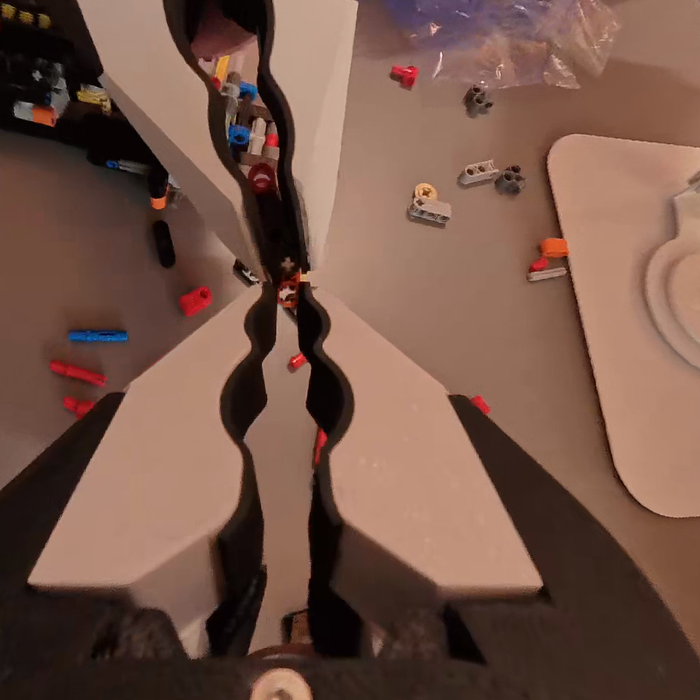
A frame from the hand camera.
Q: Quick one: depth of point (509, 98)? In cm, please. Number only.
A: 34.1
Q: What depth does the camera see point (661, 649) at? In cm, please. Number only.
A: 6.3
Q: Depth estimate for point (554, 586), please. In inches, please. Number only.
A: 2.7
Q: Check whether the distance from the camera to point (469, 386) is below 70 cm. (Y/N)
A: Y
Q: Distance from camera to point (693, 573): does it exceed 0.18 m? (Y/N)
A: Y
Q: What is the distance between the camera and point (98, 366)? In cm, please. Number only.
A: 21.5
